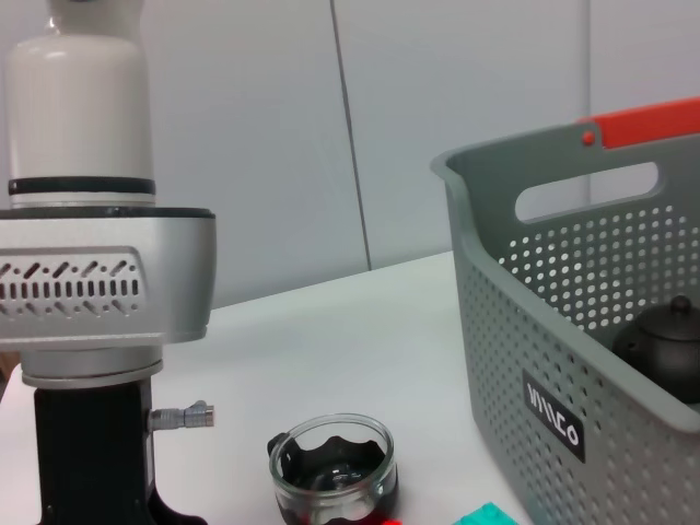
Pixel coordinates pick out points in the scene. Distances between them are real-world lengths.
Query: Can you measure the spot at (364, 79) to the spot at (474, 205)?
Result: The distance separating the spot at (364, 79) and the spot at (474, 205) is roughly 11.2 inches.
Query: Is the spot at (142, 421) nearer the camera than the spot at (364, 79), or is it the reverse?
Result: Out of the spot at (142, 421) and the spot at (364, 79), closest to the camera is the spot at (142, 421).
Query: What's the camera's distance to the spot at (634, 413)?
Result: From the lens, the spot at (634, 413) is about 9.4 inches away.
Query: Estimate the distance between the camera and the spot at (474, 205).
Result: In camera coordinates, the spot at (474, 205) has a depth of 17.8 inches.
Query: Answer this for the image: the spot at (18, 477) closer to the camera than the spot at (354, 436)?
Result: no
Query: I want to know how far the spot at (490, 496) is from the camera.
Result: Relative to the camera, the spot at (490, 496) sits at a depth of 16.1 inches.
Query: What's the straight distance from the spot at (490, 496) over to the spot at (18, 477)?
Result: Taking depth into account, the spot at (490, 496) and the spot at (18, 477) are 13.5 inches apart.
